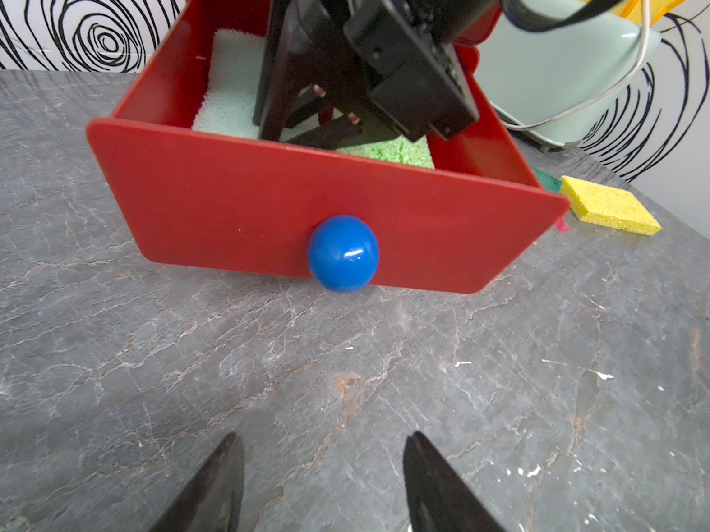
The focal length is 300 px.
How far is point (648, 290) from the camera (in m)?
0.346
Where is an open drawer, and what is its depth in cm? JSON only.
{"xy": [247, 196], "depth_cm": 11.9}
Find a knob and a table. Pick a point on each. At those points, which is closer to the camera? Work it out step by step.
Knob: at (343, 252), depth: about 11.6 cm
Table: at (33, 351), depth: about 17.8 cm
Comparison: 11.6 < 17.8
Closer to the camera: knob
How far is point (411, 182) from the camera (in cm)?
11.3
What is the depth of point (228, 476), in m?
0.080
